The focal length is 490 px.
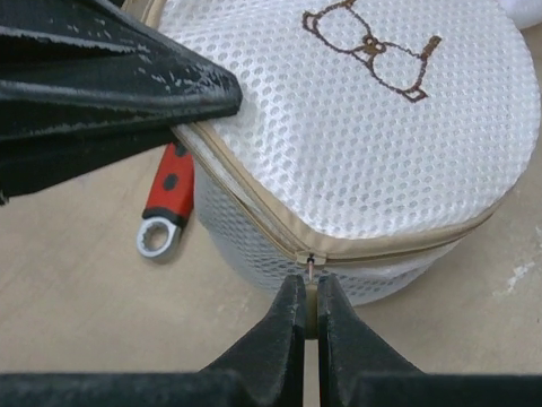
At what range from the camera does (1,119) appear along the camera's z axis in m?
0.138

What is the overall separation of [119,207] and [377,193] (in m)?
0.275

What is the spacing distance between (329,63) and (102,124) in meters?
0.080

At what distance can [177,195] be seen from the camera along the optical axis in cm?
35.8

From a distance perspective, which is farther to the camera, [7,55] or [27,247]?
[27,247]

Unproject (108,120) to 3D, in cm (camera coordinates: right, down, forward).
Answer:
(-4.7, -2.4, 15.2)

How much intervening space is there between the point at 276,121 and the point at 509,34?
0.111 metres

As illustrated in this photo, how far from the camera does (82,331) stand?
13.96 inches

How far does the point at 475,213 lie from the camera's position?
16.6 cm

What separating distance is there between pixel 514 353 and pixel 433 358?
0.145 feet

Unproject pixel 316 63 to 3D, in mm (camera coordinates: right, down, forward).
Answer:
(17, -49, 177)

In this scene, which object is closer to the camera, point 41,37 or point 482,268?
point 41,37

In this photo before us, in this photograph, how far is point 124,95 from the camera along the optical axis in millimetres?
151

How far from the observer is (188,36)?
0.176m

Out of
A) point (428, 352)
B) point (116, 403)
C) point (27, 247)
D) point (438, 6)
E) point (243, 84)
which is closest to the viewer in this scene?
point (116, 403)

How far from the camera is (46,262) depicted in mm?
392

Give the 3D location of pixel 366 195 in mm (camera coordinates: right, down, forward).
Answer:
(32, -3, 160)

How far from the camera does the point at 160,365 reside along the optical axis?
12.73 inches

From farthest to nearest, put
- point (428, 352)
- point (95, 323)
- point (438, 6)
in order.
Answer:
1. point (95, 323)
2. point (428, 352)
3. point (438, 6)

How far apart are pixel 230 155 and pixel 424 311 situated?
0.578 feet

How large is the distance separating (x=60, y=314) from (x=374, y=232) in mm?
291

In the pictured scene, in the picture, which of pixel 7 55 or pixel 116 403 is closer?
pixel 116 403

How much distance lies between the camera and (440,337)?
0.270m
